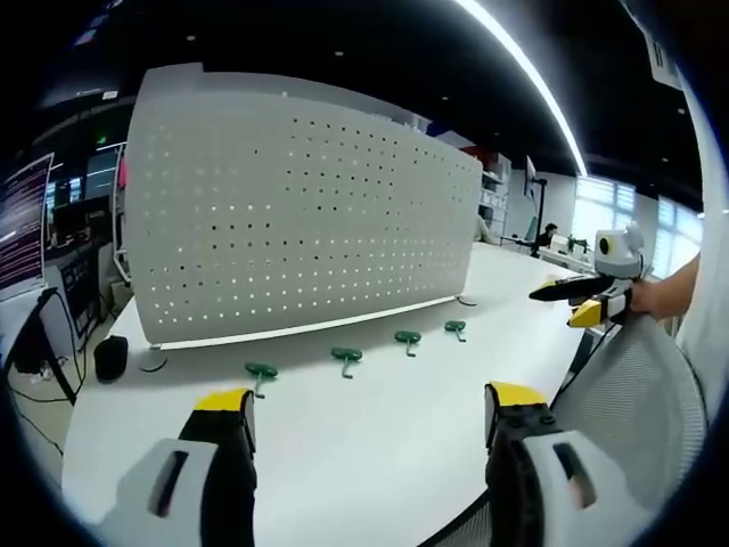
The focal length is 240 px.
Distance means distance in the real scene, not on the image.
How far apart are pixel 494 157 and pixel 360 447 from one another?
5465mm

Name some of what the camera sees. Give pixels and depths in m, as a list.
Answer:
- upright perforated panel (296, 217): 0.330 m
- white desk (376, 433): 0.217 m

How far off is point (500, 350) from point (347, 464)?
1.115ft

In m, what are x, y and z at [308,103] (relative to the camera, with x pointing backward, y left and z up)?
(-0.274, 0.087, 0.254)

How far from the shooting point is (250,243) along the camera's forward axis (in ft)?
1.012

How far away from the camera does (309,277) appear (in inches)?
14.67

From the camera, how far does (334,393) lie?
0.269 metres

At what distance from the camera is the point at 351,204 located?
371mm

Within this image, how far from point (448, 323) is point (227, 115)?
0.506 meters

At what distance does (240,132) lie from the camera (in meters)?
0.244

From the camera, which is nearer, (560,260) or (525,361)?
(525,361)

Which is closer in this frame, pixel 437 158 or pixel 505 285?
pixel 437 158

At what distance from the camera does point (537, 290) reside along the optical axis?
0.294m

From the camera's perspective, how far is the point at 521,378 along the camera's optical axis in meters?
0.303

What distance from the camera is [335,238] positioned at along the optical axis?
377 mm

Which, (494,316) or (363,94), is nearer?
(494,316)

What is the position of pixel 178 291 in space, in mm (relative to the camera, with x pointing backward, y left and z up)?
(-262, 267, -18)

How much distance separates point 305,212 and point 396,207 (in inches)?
6.70
